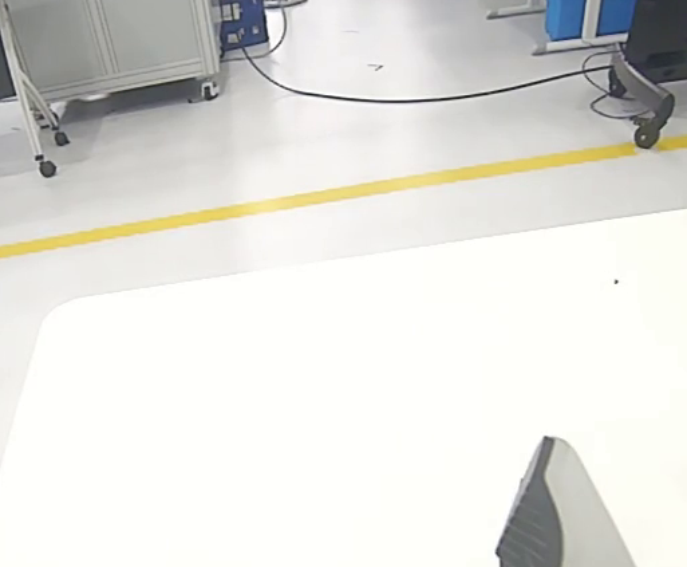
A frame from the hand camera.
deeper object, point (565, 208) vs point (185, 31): point (185, 31)
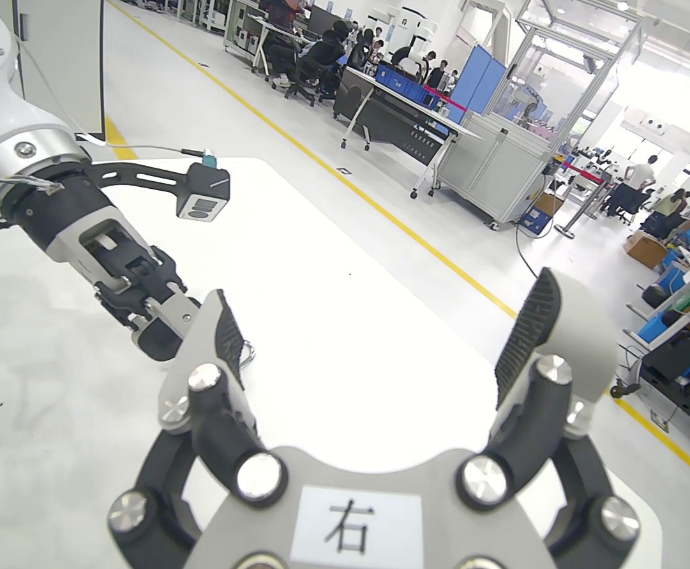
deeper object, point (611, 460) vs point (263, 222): point (611, 460)
